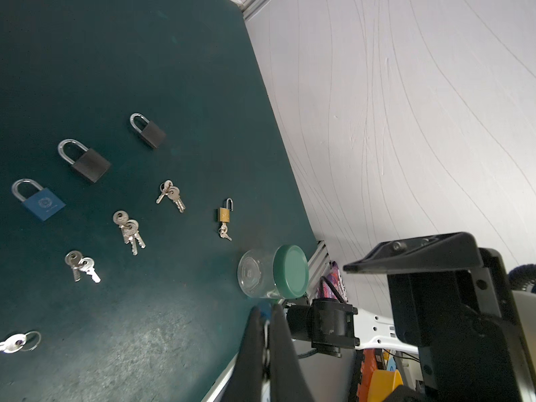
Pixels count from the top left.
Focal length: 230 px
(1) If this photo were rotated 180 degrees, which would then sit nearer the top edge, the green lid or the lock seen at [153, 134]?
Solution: the green lid
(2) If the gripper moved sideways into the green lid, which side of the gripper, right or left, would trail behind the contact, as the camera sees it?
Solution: left
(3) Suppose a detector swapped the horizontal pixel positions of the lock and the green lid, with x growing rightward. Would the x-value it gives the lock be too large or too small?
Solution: too large
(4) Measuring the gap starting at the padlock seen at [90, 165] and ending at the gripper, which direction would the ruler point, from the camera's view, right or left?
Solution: right
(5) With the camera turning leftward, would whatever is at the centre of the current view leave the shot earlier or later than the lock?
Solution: earlier
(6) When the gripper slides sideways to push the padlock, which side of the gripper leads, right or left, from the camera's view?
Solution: left
